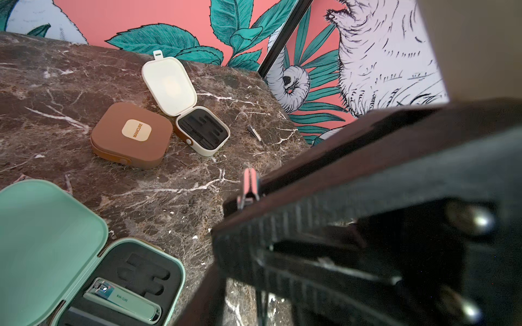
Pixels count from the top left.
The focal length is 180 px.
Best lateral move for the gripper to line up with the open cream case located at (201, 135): left.
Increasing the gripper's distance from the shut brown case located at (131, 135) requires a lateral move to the right.
